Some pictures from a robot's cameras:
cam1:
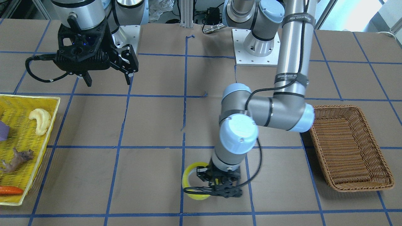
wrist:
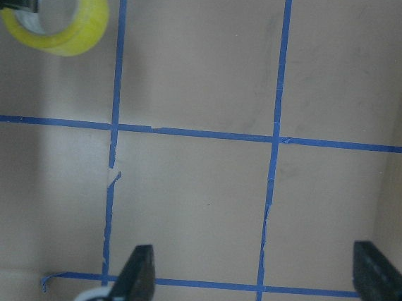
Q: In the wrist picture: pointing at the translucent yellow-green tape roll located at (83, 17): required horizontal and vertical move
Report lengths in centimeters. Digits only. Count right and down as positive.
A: [-18.9, -17.3]
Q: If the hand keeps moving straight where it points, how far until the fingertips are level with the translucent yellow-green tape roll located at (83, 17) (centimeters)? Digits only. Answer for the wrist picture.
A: 25.6
